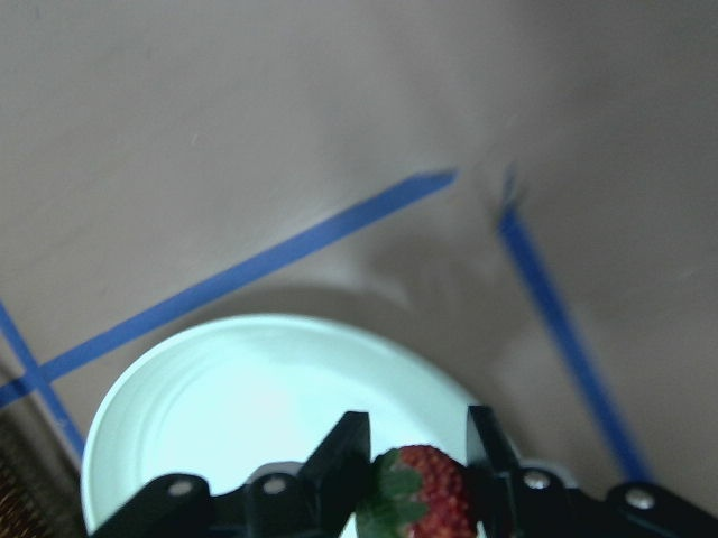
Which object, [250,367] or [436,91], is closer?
[436,91]

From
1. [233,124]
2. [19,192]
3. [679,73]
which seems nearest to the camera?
[679,73]

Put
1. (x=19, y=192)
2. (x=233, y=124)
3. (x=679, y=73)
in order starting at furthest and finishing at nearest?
(x=19, y=192)
(x=233, y=124)
(x=679, y=73)

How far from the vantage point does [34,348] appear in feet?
0.842

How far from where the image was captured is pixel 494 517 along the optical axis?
94mm

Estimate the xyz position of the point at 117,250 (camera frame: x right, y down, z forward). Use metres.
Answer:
(-0.112, -0.009, 0.238)

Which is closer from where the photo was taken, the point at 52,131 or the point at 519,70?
the point at 519,70

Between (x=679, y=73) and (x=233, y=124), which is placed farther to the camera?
(x=233, y=124)

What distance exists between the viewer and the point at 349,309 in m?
0.222

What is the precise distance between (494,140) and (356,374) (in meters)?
0.109

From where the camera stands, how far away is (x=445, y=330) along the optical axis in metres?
0.216

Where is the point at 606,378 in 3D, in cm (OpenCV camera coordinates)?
(9.8, 4.3, 20.8)

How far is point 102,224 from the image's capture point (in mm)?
237

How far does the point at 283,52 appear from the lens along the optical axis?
0.682 ft

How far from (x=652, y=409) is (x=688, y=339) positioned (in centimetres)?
3.2

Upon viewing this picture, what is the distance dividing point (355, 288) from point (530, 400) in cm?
8.6

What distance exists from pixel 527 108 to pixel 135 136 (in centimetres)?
16.4

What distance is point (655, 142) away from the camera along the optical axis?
7.45 inches

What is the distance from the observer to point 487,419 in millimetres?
136

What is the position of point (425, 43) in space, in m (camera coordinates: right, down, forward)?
(0.024, -0.087, 0.198)

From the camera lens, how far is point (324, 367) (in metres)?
0.221

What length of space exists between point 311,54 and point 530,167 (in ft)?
0.316

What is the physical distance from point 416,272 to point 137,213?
12.7cm
